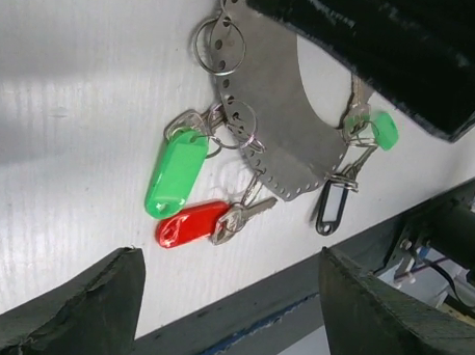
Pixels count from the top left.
1. Is the green tag @ <183, 155> offset to the left relative to the end effector?
Yes.
2. As seen in the frame, on which horizontal side of the red tag @ <189, 224> are the fingertips?
Right.
3. Is the red tag @ <189, 224> down or up from the green tag @ <183, 155>, going by the image?
Down.
